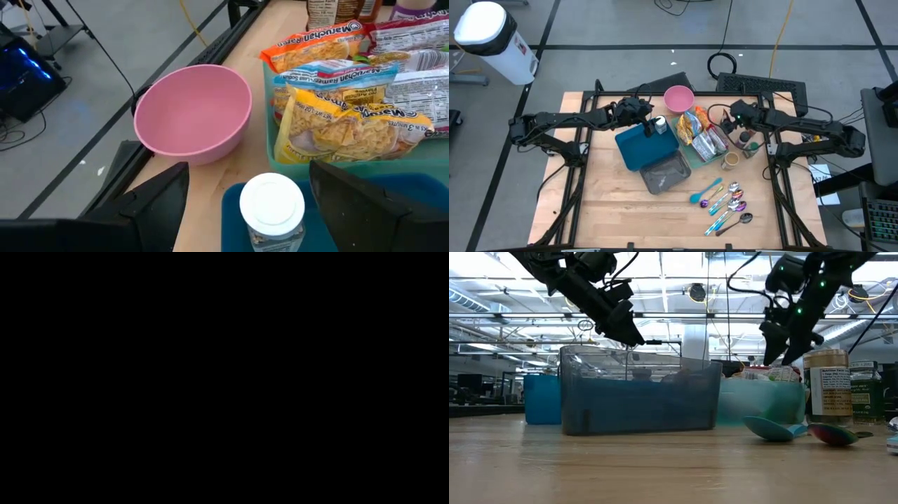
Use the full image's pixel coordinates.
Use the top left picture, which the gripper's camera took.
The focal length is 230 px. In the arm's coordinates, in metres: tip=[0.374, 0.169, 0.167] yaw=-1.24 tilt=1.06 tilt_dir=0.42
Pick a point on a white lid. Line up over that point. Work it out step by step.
White lid: at (272, 210)
Where the gripper would land: (255, 212)
Offset right in the picture ≈ 0.012 m
Offset up in the picture ≈ 0.000 m
Picture right, in the arm's axes = (cos(yaw), sin(yaw)) = (cos(-1.24), sin(-1.24)) = (0.325, -0.946)
Picture up, in the arm's axes = (-sin(yaw), cos(yaw)) = (0.946, 0.325)
Move = offset right * picture right + offset up * picture up = 0.012 * (0.325, -0.946) + 0.000 * (0.946, 0.325) = (0.004, -0.011) m
New position = tip + move = (0.374, 0.169) + (0.004, -0.011) = (0.378, 0.158) m
Length of the move = sqrt(0.004^2 + (-0.011)^2) = 0.012 m
Lined up before moving (within 0.02 m)? 0.012 < 0.02, so yes
